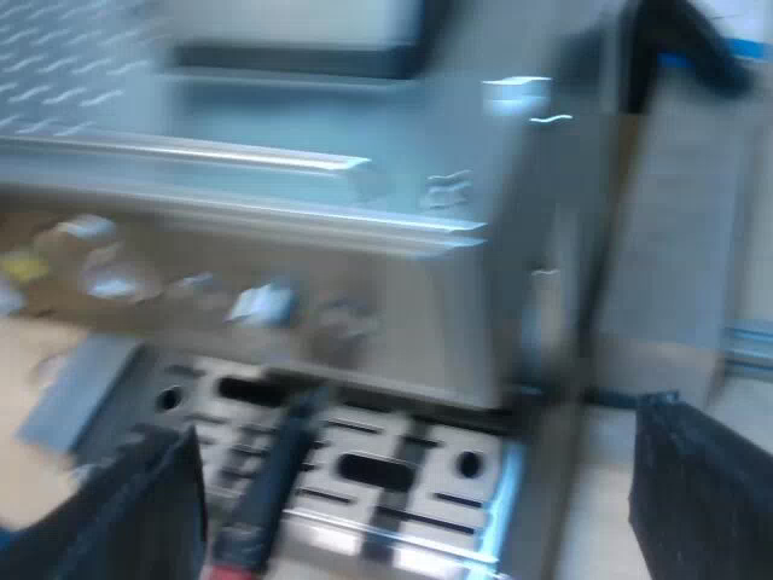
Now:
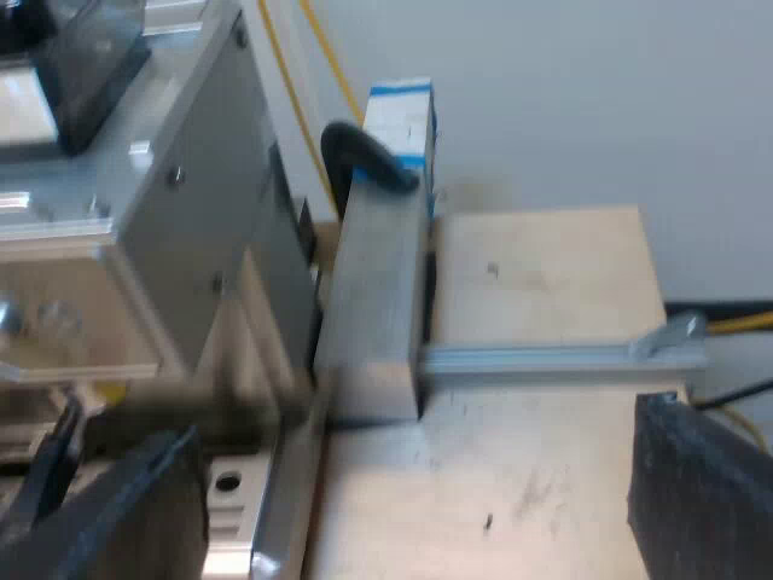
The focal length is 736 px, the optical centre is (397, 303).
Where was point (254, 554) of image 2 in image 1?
[498, 566]
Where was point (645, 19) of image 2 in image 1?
out of view
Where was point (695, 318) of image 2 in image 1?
out of view
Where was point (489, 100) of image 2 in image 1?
out of view
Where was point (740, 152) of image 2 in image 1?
out of view
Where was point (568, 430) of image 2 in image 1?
out of view
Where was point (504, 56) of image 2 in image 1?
out of view
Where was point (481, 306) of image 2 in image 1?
out of view
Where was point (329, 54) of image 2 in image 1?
out of view
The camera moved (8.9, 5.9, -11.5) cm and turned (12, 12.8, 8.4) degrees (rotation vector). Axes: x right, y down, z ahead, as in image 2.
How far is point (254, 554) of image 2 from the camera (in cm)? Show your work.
Same point in image 1: (498, 566)
Lens distortion: small
With the camera's turn undone = (498, 566) rotated by (-12, -12.8, -8.4) degrees = (387, 745)
Parallax in y = 745 − 554 = 191 px
Pixels from centre = 745 − 303 = 442 px
Depth = (focal length × move down − pixels from centre × move ahead) / parallax = (736 × 5.9 − 442 × (-11.5)) / 191 = (4342.4 − (-5083)) / 191 = 9425.4 / 191 = 49.3 cm
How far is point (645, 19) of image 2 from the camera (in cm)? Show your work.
Same point in image 1: out of view, so can't triangulate
Depth ≈ 113.9 cm
